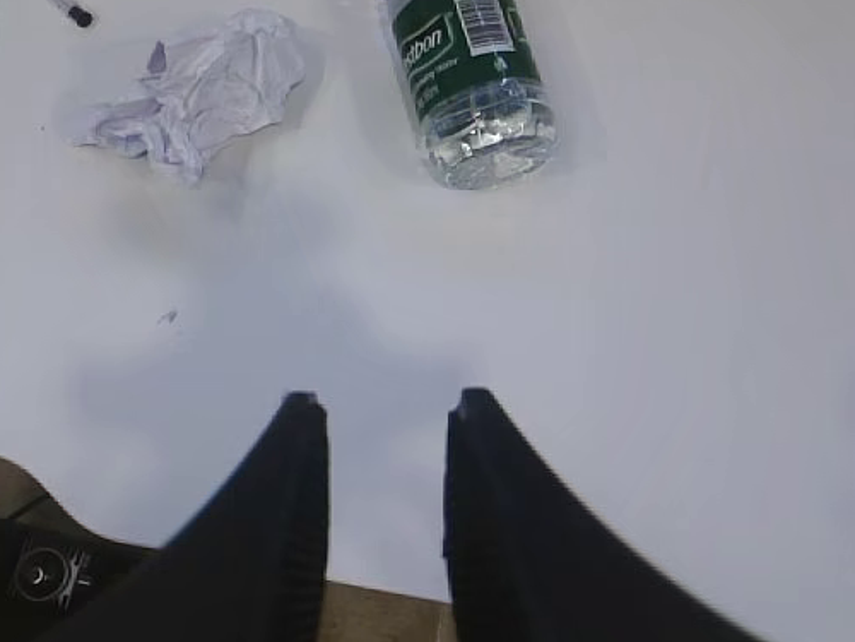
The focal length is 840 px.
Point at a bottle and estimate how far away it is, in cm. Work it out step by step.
Position in the image: (465, 57)
Opposite edges: (396, 42), (514, 2)
Size in pixels = sqrt((514 - 396)^2 + (42 - 2)^2) = 125 px
Actual size ≈ 5.8 cm
Depth = focal length * actual size / size in pixels = 840 * 5.8 / 125 = 39.0 cm
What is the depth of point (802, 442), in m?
0.39
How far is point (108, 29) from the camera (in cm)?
43.5
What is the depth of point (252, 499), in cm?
8.7
